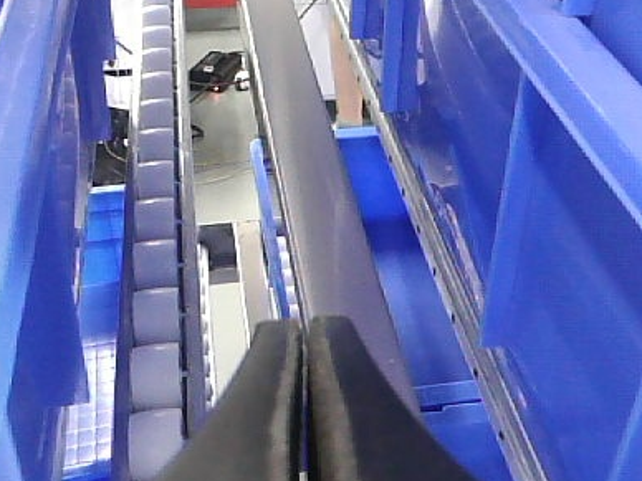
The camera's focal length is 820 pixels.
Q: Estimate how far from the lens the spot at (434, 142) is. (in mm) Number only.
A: 451
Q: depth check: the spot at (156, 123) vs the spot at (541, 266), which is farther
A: spot at (156, 123)
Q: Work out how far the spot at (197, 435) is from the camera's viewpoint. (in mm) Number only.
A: 87
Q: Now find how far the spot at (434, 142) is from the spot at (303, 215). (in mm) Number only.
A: 96
